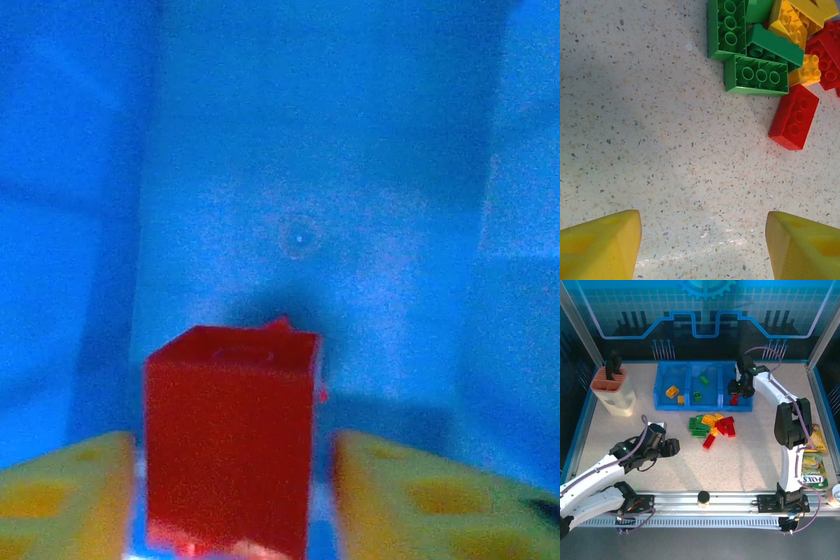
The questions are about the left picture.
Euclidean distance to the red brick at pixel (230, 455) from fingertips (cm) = 1.0
